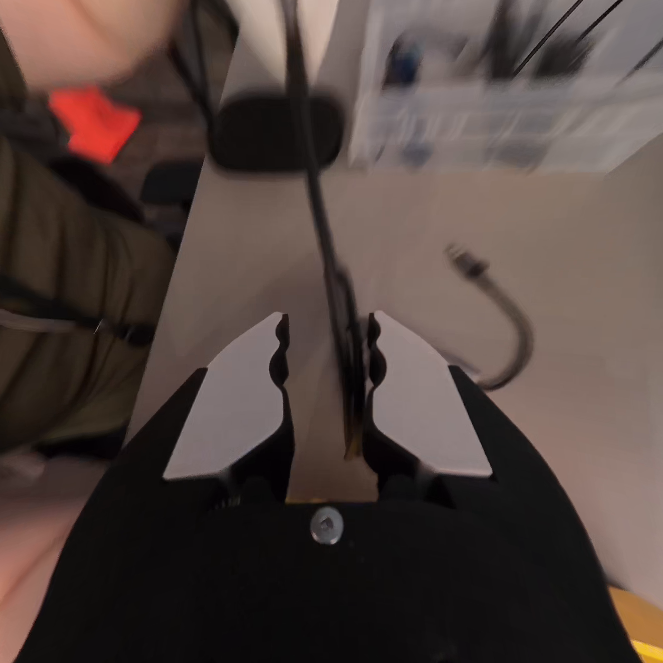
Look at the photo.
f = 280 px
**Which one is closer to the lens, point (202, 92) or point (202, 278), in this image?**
point (202, 278)

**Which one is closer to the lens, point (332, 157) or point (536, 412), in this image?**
point (536, 412)

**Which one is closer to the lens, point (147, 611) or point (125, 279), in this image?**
point (147, 611)

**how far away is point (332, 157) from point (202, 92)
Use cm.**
about 129.6 cm

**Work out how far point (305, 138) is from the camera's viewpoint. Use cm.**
about 12.0 cm

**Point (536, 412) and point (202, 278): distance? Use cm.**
about 39.0 cm

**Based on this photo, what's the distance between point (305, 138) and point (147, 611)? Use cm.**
about 14.8 cm

